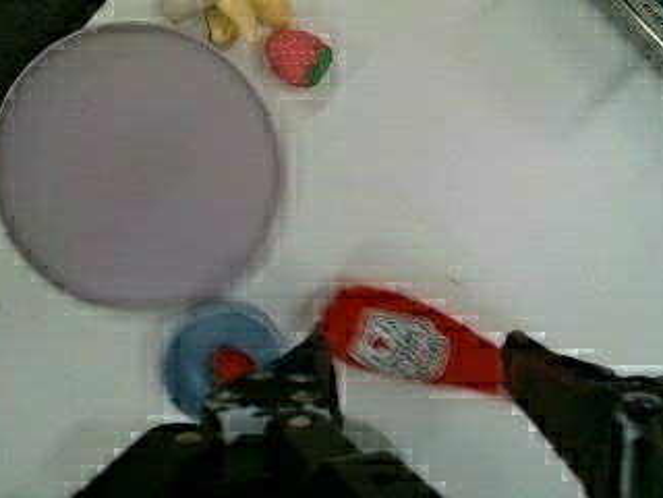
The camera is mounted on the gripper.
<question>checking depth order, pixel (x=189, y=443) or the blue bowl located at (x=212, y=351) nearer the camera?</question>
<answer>pixel (x=189, y=443)</answer>
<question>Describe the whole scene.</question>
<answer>A black gripper reaches over a white surface, with a red bottle bearing a pale label between its fingers. A large greyish-purple plate is on the left, with a small blue dish holding something red below it. Near the top are a toy-like strawberry and some yellowish items, and part of a metallic-looking object shows in the top right corner.</answer>
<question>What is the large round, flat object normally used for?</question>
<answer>It is normally used for holding or serving food.</answer>
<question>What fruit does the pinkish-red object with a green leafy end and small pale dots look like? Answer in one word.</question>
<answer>Strawberry</answer>
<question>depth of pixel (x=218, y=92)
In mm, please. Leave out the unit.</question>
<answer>532</answer>
